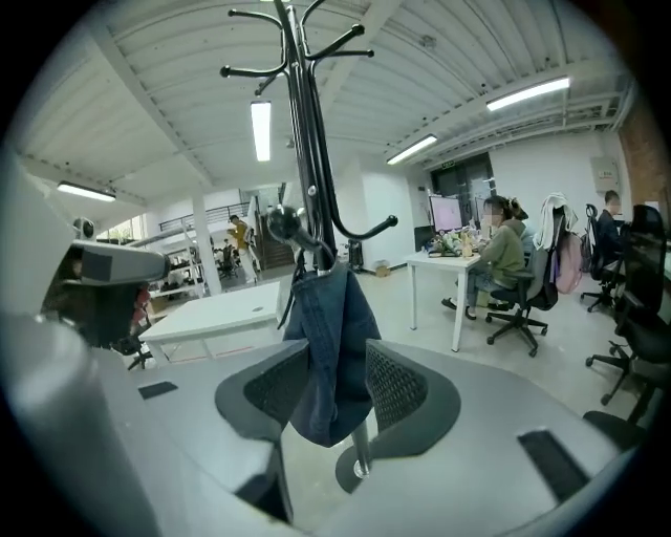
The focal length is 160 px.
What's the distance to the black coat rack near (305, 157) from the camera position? 0.20 meters
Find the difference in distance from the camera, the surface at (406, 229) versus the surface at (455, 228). 2.23 meters
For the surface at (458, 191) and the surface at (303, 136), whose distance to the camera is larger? the surface at (458, 191)
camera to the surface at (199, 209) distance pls 2.91 meters
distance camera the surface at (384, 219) 3.52 meters
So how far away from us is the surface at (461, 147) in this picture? 2.62 meters
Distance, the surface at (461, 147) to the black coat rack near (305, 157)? 4.68 meters
